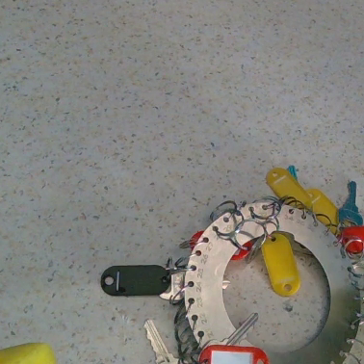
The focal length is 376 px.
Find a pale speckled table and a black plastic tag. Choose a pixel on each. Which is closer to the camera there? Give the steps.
Pale speckled table: pixel (71, 112), depth ≈ 31.9 cm
Black plastic tag: pixel (134, 280), depth ≈ 26.8 cm
Comparison: 26.8 < 31.9
Answer: black plastic tag
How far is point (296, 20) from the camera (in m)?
0.422
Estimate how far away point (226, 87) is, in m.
0.362
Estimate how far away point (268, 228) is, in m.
0.287
